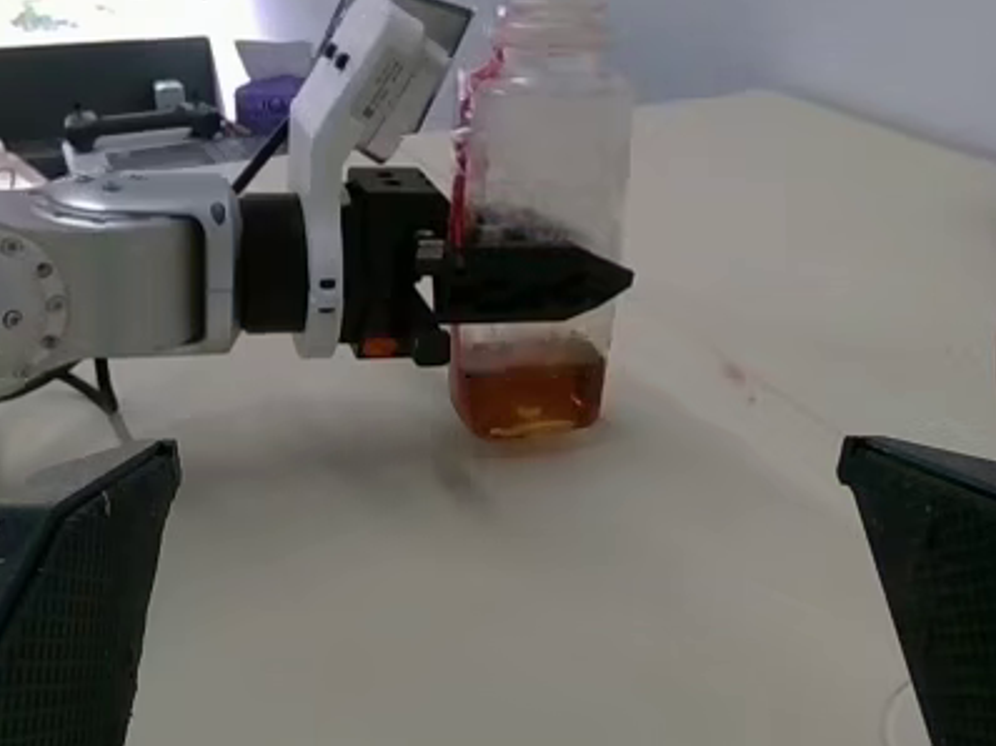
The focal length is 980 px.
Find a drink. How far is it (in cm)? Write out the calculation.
Location: (521, 389)
Opposite edges: (453, 393), (600, 383)
Size in the image = sqrt((600 - 453)^2 + (393 - 383)^2) = 147 px
Actual size: about 5.9 cm
Depth = focal length * actual size / size in the image = 980 * 5.9 / 147 = 39.3 cm
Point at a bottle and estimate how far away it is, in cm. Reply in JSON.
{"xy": [544, 113], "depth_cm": 32.9}
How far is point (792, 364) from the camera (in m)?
0.460
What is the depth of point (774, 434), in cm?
41.0
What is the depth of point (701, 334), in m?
0.486
